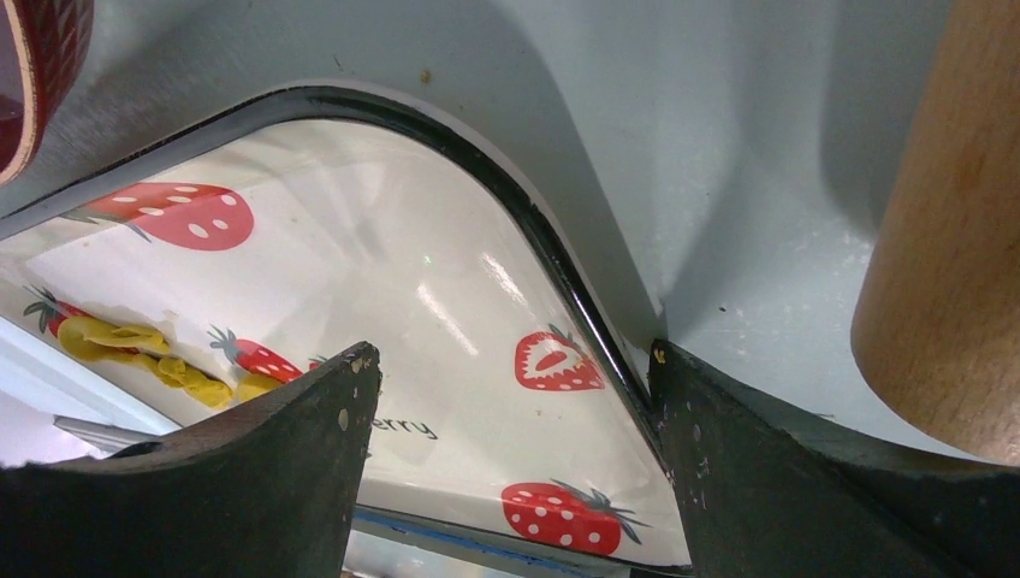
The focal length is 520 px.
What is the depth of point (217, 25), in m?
0.112
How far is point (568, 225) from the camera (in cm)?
12.2
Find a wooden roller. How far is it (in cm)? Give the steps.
Pixel: (936, 318)
Endpoints: (935, 58), (935, 437)
Apparent size = 437 - 58 = 379 px
Real size ≈ 5.6 cm
Depth = focal length * real size / apparent size = 520 * 5.6 / 379 = 7.7 cm
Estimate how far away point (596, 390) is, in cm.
16.6
